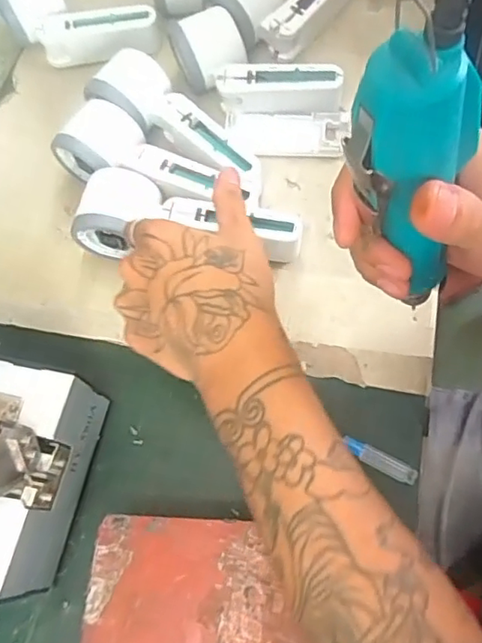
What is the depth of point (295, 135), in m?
0.480
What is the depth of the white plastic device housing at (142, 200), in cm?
43.3
